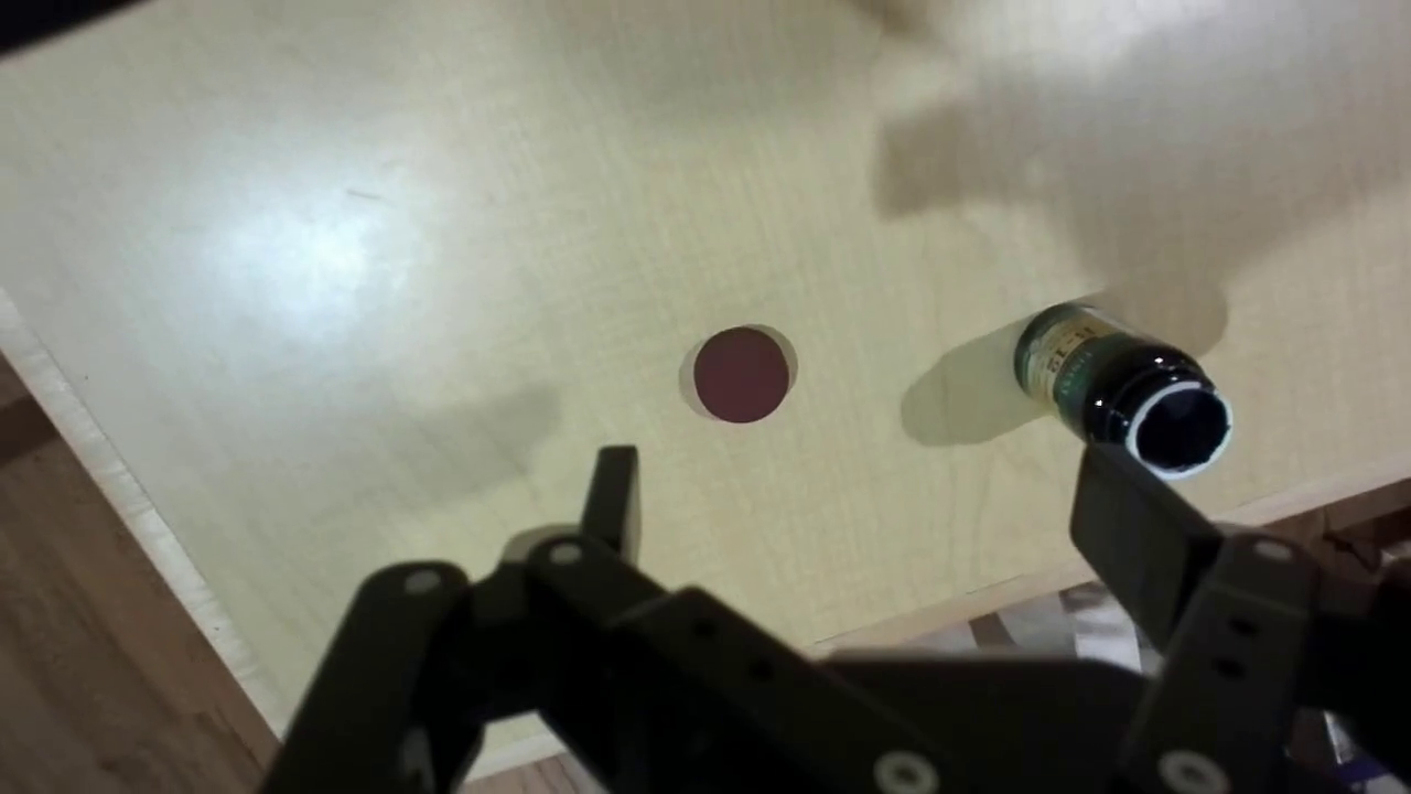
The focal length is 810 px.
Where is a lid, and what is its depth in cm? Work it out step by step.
Location: (742, 375)
Endpoints: (692, 374), (792, 374)
Apparent size = 792 − 692 = 100 px
Actual size ≈ 4.3 cm
Distance = focal length × actual size ÷ apparent size = 810 × 4.3 ÷ 100 = 34.8 cm
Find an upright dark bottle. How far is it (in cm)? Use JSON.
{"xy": [1086, 363], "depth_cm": 30.1}
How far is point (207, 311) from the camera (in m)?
0.328
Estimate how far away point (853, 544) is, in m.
0.385
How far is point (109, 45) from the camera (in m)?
0.292
